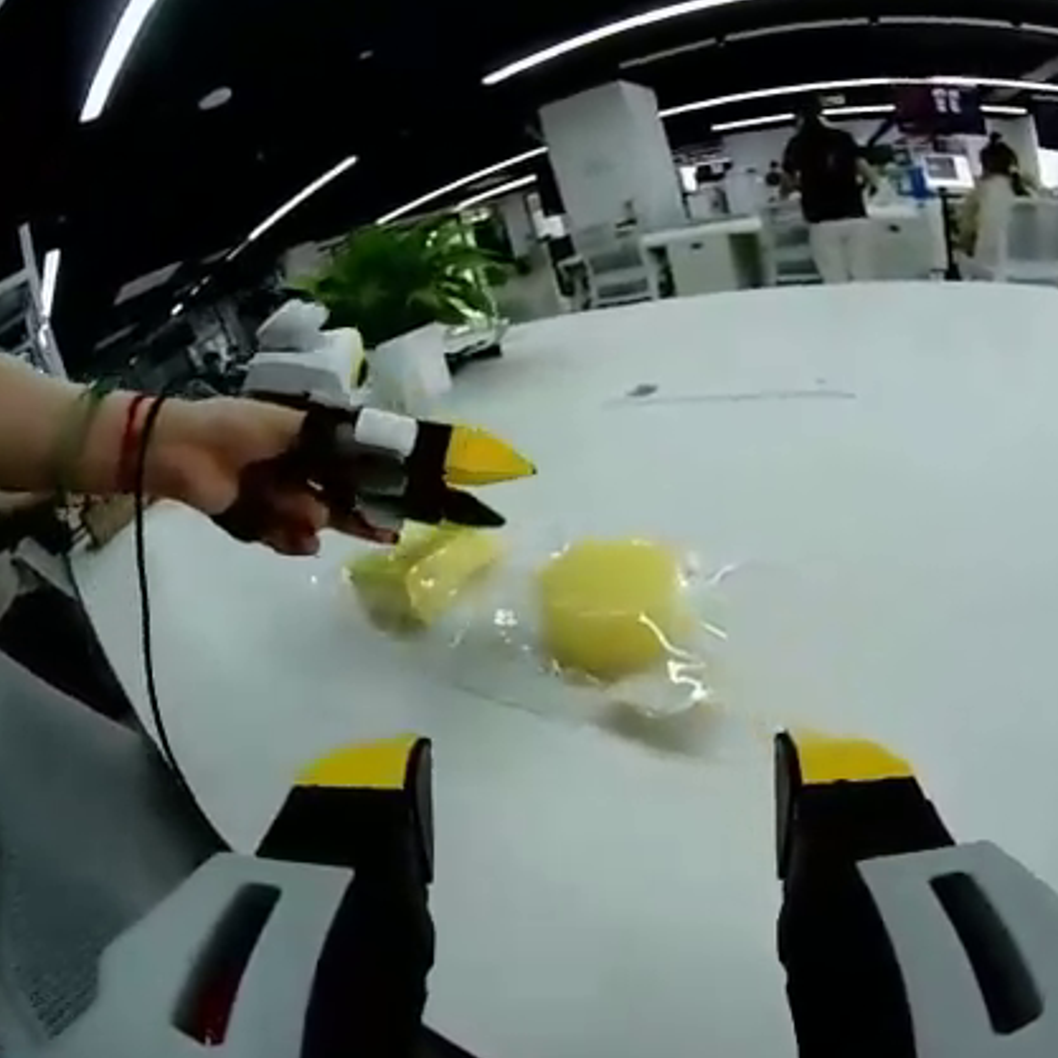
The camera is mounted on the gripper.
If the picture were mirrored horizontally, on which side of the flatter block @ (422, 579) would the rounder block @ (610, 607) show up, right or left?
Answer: left
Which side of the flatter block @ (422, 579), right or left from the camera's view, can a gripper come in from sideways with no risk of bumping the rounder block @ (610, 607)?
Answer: left
